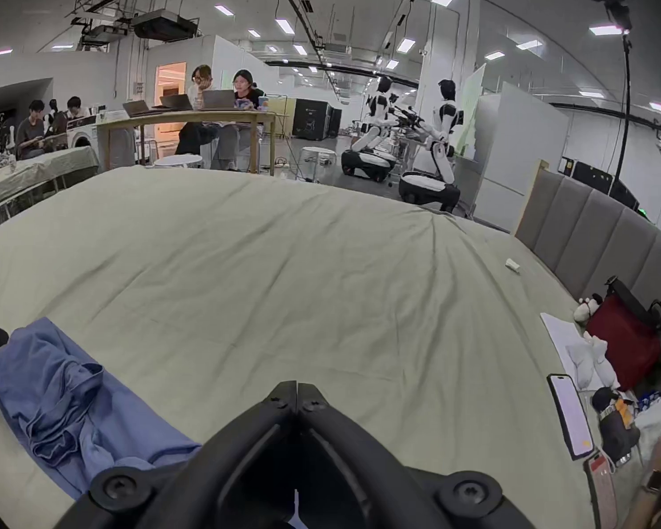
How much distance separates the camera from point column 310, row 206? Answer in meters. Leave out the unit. 0.73
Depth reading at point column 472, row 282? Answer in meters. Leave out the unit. 0.52
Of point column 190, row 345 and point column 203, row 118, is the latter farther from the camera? yes
